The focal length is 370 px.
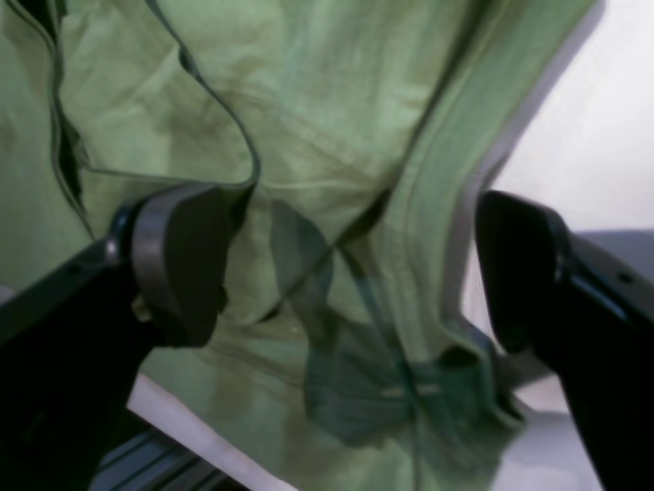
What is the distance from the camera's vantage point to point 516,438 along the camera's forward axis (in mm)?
101

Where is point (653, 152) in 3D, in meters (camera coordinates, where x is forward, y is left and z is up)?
(0.082, -0.077, 0.022)

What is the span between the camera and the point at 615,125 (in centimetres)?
8.5

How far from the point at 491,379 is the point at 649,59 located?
0.085 m

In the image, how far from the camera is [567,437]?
9.8cm

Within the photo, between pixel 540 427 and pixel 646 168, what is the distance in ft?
0.234

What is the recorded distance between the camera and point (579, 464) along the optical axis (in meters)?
0.109

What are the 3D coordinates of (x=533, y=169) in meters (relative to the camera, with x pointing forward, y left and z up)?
(0.084, -0.048, 0.018)

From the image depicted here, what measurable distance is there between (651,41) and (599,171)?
0.029 m

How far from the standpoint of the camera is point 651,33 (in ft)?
0.252

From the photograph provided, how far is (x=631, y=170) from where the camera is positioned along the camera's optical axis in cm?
8.6

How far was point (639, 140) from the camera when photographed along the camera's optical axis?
83 mm

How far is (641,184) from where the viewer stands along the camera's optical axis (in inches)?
3.37

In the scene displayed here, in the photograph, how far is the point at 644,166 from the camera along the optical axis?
8.4 cm

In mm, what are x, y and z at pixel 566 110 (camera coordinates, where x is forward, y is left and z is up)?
(86, -58, 33)
